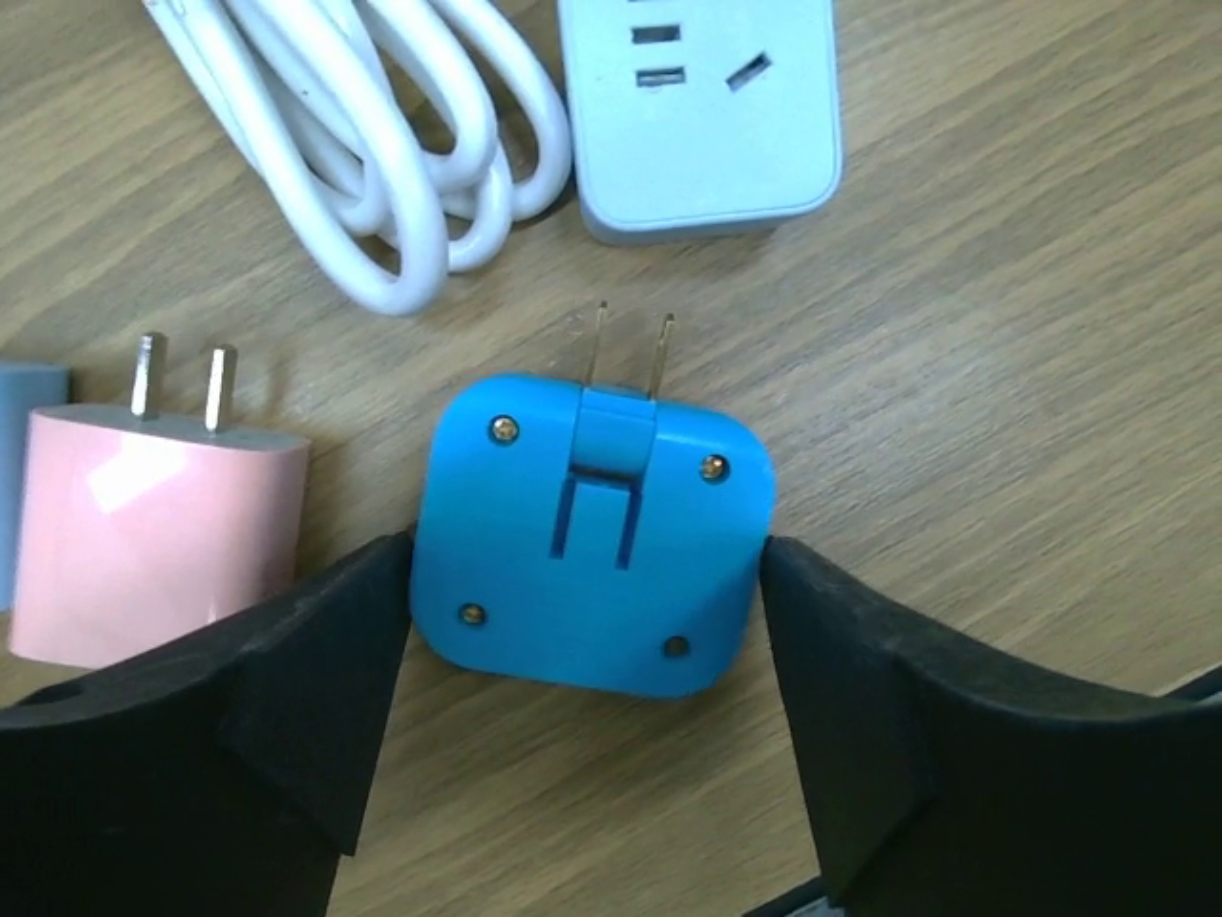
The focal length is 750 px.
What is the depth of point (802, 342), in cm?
15.4
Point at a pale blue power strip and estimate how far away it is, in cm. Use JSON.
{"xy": [701, 100], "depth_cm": 12.1}
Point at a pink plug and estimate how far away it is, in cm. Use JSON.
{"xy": [159, 516], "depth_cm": 12.3}
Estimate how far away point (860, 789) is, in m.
0.10
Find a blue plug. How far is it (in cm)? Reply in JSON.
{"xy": [592, 533], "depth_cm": 13.4}
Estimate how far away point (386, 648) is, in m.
0.13
